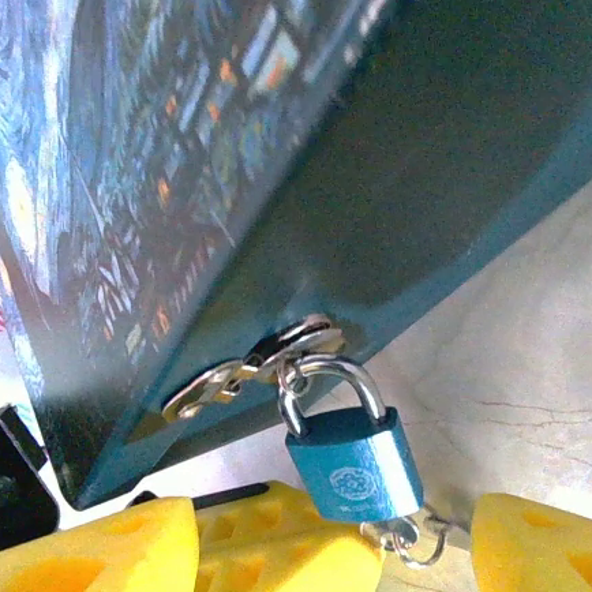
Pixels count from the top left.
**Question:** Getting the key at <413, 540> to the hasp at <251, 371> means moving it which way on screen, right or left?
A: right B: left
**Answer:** B

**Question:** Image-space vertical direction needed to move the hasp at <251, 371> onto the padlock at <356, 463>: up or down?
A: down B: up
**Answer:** A

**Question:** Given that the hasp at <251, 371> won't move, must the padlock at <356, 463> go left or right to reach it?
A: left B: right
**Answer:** A

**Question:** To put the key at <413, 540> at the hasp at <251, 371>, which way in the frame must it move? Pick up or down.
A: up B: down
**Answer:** A

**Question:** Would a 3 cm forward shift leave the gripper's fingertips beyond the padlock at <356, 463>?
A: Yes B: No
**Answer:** A

